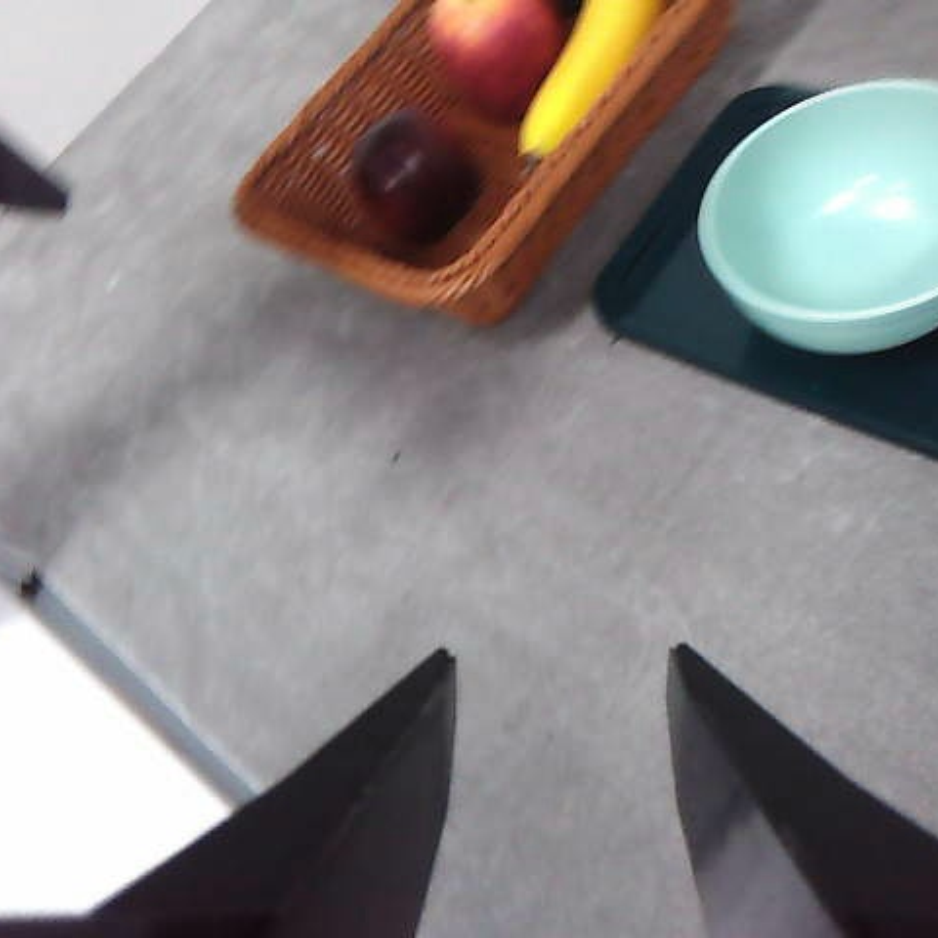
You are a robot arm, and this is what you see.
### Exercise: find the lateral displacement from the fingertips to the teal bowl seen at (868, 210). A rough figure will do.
right 5in

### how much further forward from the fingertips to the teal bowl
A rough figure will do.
12in

